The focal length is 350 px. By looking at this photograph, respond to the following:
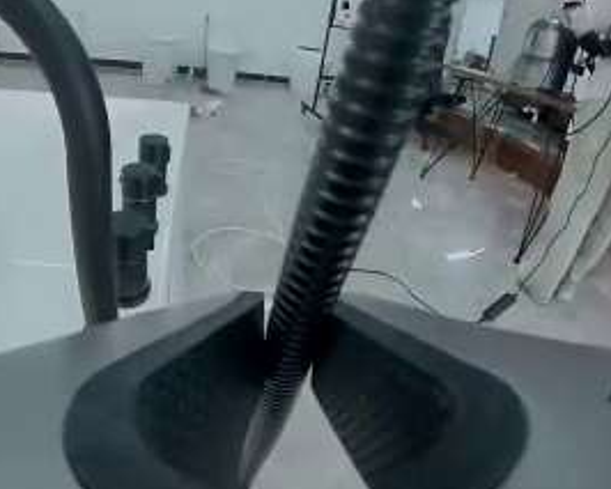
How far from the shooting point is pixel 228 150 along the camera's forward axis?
2010mm

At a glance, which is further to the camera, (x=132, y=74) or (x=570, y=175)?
(x=132, y=74)

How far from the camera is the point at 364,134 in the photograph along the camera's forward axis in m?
0.071

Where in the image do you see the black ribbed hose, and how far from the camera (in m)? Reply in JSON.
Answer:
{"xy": [393, 10], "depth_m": 0.059}

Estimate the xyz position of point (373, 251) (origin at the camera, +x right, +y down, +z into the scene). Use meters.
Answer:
(0.282, 0.034, 1.485)

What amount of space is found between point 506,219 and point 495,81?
2.730 feet

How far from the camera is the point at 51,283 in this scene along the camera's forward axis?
781mm

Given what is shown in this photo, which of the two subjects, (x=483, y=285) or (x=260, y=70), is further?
(x=260, y=70)

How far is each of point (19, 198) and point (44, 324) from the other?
0.341 meters

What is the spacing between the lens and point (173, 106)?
822 mm

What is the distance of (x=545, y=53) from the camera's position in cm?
290.2

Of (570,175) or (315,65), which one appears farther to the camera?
(315,65)

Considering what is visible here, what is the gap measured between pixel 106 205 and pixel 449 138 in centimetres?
328.0

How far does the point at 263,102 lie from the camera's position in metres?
3.035

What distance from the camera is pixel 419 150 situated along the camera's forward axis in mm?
2665

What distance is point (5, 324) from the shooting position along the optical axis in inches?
26.47

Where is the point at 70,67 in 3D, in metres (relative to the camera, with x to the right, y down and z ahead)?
(-0.104, -0.071, 0.118)

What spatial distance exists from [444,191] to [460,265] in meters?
0.733
